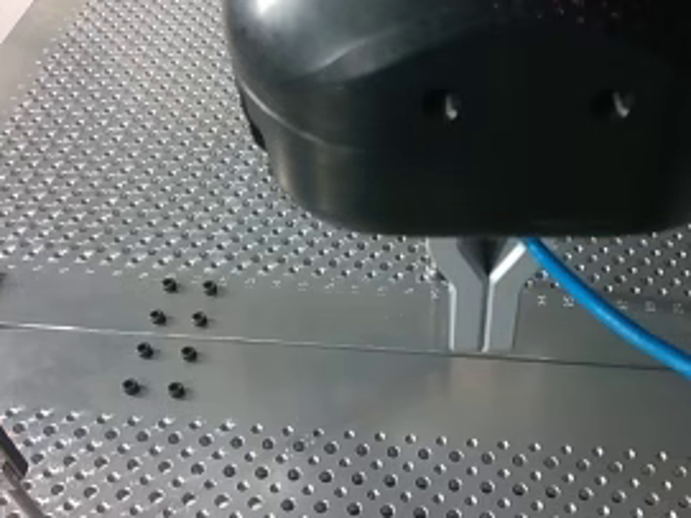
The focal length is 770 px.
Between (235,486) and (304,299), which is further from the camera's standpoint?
(304,299)

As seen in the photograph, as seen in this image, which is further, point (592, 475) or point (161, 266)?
point (161, 266)

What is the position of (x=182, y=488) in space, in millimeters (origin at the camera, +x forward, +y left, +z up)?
(480, 99, -140)

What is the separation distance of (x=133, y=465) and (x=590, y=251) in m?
0.364

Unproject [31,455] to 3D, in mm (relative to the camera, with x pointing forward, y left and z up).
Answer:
(503, 195, -123)

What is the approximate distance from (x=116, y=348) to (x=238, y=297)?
0.091 m

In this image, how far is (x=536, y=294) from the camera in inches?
22.39

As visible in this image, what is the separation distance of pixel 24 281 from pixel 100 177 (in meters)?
0.121

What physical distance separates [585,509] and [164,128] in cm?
48.9

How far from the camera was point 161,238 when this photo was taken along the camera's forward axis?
629 mm

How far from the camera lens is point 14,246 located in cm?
63.1

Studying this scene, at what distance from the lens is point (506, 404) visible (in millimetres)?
505

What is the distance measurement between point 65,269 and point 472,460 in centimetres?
34.1

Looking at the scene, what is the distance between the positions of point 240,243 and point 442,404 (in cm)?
21.4

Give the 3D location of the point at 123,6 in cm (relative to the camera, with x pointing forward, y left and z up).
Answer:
(87.1, 23.4, 26.8)

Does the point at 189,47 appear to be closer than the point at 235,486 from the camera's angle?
No

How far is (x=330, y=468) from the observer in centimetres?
48.2

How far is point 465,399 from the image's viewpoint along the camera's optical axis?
0.509 meters

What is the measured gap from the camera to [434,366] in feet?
1.736

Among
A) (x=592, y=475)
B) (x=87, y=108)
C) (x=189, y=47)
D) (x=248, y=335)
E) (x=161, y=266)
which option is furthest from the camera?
(x=189, y=47)

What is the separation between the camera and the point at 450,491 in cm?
46.4

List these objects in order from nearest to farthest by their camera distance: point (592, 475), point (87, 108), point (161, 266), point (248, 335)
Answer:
1. point (592, 475)
2. point (248, 335)
3. point (161, 266)
4. point (87, 108)

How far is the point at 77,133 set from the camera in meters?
0.725
